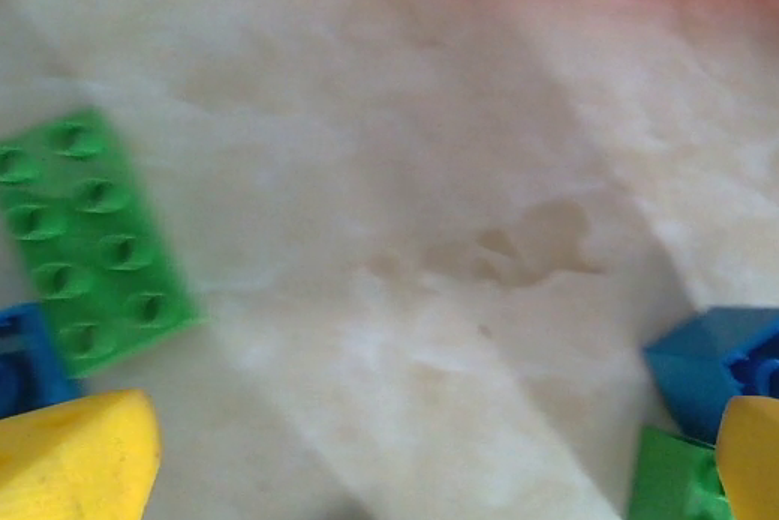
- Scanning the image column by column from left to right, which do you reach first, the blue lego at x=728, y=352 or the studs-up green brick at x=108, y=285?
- the studs-up green brick
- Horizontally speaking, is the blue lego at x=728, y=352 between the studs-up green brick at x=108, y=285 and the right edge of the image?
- yes
